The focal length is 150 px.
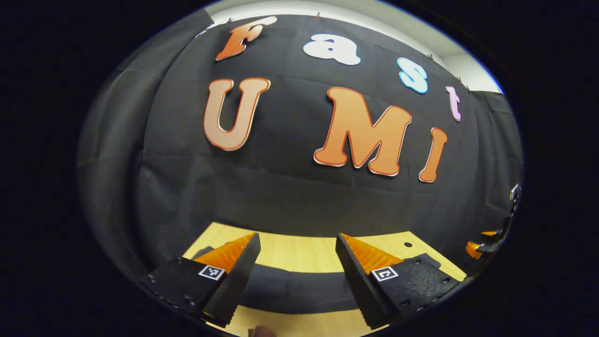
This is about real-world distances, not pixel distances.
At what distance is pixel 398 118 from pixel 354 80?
236 mm

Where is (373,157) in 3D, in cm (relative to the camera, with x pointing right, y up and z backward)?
(26.5, 5.9, -49.0)

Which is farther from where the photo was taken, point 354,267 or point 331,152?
point 331,152

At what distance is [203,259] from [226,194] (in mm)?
554

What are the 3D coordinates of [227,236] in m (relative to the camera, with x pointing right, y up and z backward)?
(-0.316, -0.322, -0.551)

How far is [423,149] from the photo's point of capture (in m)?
0.493

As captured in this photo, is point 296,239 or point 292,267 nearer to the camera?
point 292,267

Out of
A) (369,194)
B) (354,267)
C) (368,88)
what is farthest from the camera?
(369,194)

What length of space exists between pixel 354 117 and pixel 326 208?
16.23 inches

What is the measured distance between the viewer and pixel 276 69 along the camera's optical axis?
42.5cm

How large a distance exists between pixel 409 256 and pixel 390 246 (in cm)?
12.9

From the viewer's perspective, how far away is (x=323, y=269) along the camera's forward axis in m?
0.433

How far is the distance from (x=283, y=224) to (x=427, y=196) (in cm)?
77.1

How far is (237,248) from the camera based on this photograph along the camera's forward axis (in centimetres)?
10.6

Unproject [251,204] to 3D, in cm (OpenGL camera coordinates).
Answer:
(-19.9, -15.3, -58.7)

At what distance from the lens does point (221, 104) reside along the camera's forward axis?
47.1cm

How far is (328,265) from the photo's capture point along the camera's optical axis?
46.5 centimetres

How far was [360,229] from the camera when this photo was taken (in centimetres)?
62.8

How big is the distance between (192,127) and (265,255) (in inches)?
25.85

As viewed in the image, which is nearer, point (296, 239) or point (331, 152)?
point (331, 152)

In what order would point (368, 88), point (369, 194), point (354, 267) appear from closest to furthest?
point (354, 267) → point (368, 88) → point (369, 194)

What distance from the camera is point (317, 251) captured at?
1.823 feet

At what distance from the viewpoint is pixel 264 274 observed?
369 mm
